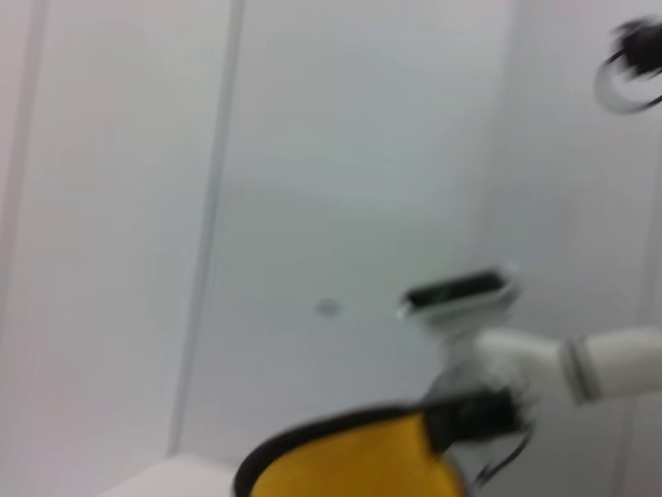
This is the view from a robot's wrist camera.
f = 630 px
- The spot at pixel [281, 157] — depth, in m?
- Roughly 0.82 m.
- Estimate the camera's range to the spot at pixel [653, 291]. Report lengths in m.
- Roughly 0.80 m.
- Quick sanity check: the spot at pixel [317, 363] more than 1.6 m out from the camera? Answer yes or no.
- No.
- depth of the spot at pixel [214, 106]
Report lengths in m.
- Roughly 0.80 m.
- Tell me the distance between the camera and the spot at pixel [475, 137]. Report lengths in m.
- Roughly 0.81 m.
- How far is the spot at pixel [292, 419] from me, looking through this camera, in m?
- Roughly 0.85 m.
- Are the camera and the spot at pixel [214, 175] less than 0.3 m apart? Answer yes or no.
- No.
- From the spot at pixel [214, 175], how far is the spot at pixel [281, 157], in m?
- Roughly 0.09 m.
